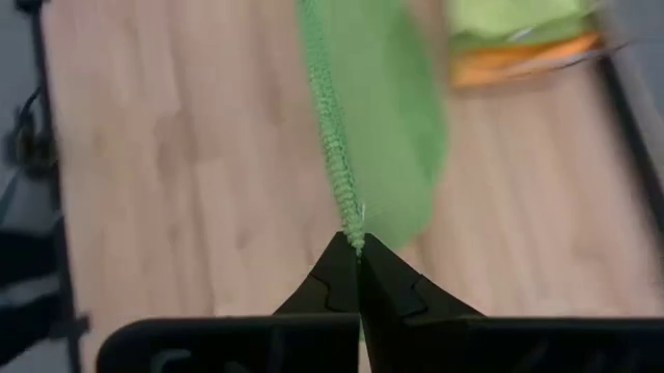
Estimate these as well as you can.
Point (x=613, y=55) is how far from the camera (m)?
Estimated at 0.419 metres.
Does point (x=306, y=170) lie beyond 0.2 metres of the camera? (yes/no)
yes
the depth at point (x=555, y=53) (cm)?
Depth: 40.0 centimetres.
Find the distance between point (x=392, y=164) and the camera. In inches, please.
That's 17.0 inches.
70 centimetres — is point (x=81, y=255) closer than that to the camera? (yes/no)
yes
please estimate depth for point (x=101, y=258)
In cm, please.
About 46.0 centimetres from the camera.
